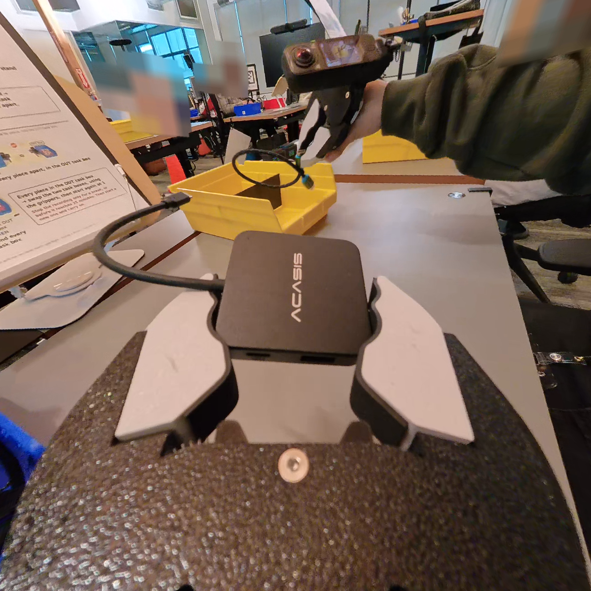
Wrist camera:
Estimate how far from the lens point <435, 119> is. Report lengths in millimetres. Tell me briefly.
The camera sees point <435, 119> at a depth of 294 mm.
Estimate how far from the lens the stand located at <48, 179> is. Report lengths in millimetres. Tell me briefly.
The camera sees the stand located at <48, 179> at a depth of 342 mm.
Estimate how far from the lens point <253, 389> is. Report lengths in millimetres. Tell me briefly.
The camera sees point <253, 389> at a depth of 259 mm.
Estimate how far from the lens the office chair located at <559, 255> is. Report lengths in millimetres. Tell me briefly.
The camera sees the office chair located at <559, 255> at a depth of 385 mm.
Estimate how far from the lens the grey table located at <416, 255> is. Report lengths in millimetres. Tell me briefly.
The camera sees the grey table located at <416, 255> at a depth of 406 mm.
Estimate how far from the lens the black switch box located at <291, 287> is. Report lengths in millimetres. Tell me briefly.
The camera sees the black switch box located at <291, 287> at a depth of 105 mm.
